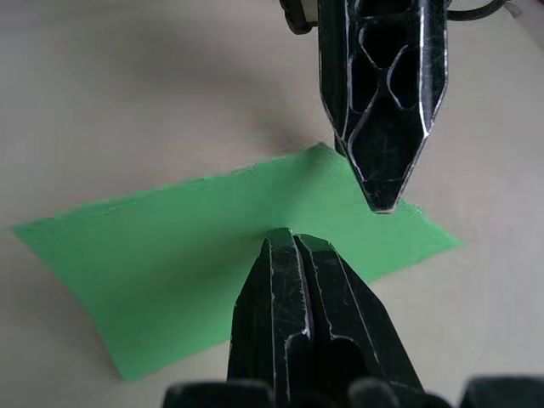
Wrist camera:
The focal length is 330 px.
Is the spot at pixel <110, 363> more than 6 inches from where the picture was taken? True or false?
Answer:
False
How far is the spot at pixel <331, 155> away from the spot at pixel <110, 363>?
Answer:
About 4.0 inches
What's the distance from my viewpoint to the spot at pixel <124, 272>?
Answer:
About 3.8 inches
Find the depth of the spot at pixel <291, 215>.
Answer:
About 4.1 inches
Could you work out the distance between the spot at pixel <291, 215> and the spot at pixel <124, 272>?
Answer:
About 2.0 inches
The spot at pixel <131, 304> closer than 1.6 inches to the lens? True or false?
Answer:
False
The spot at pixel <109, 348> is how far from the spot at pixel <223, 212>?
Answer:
About 2.4 inches
